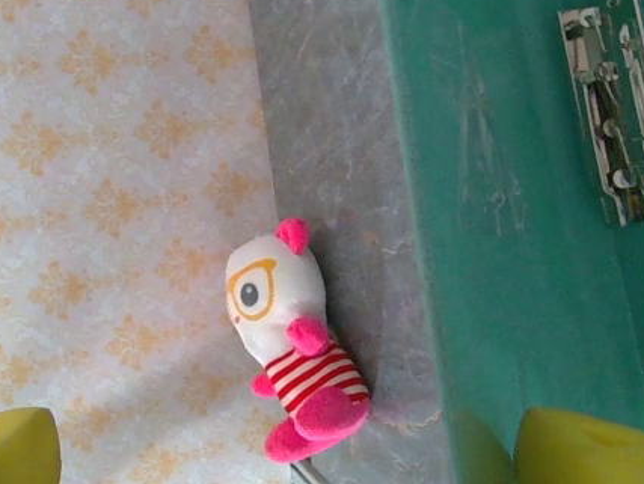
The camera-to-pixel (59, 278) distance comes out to 55.3 centimetres.
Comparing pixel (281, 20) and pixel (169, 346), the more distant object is pixel (169, 346).
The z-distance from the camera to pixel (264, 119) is 58.3 centimetres.
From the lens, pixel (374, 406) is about 50.3 centimetres away.
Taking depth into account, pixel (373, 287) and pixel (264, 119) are 21.9 centimetres apart.
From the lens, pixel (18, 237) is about 53.1 centimetres away.
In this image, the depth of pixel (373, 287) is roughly 46.7 centimetres.
